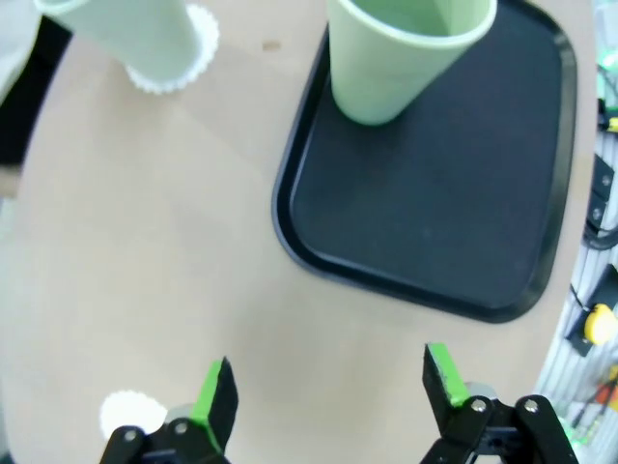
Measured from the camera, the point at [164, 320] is 11.5 inches away.
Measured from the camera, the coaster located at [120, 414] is 11.6 inches away.
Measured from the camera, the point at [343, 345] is 11.5 inches away.
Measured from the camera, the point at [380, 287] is 11.0 inches away.
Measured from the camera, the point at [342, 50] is 7.0 inches away.
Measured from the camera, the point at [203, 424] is 3.6 inches away.
